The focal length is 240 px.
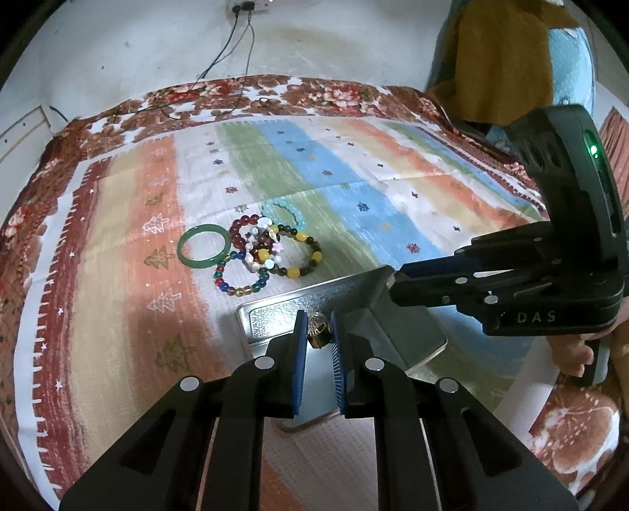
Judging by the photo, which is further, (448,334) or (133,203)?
(133,203)

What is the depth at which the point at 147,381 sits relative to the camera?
15.7 cm

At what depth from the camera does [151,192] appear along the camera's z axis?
0.340 m

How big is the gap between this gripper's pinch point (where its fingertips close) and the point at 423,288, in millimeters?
65

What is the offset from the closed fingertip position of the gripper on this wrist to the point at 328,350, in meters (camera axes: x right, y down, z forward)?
(0.010, 0.052, 0.089)

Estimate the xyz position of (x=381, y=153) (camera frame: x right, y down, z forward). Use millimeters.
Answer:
(166, -278, 575)

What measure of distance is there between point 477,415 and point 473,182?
74.9 centimetres

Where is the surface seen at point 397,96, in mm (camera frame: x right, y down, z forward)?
(415, -858, 1013)

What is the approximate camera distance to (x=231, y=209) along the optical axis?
339mm

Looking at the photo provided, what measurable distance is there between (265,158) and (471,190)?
541 millimetres

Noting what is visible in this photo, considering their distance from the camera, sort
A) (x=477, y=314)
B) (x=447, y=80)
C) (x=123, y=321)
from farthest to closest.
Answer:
(x=447, y=80), (x=123, y=321), (x=477, y=314)

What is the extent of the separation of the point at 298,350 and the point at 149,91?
115.9 centimetres

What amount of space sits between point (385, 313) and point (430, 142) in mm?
852

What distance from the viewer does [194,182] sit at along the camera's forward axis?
37.2cm

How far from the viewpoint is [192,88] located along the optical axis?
0.700 meters

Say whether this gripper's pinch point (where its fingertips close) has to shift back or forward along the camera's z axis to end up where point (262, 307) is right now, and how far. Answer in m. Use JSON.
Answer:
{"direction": "forward", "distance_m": 0.037}

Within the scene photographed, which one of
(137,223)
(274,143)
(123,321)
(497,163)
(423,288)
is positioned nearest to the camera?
(423,288)

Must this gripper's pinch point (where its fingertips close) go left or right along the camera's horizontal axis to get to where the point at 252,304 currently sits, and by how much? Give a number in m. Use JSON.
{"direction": "left", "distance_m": 0.045}

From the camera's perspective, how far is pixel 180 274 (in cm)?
24.7

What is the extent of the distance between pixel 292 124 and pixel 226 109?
0.263m

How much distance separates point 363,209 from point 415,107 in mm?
1070

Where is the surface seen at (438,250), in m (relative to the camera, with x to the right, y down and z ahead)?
(0.188, -0.014, 0.347)

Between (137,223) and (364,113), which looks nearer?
(137,223)

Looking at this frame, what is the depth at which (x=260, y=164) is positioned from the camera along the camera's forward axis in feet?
1.446

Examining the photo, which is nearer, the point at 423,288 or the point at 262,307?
the point at 423,288

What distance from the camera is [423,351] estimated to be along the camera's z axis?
0.187 metres

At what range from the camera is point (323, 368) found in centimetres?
20.5
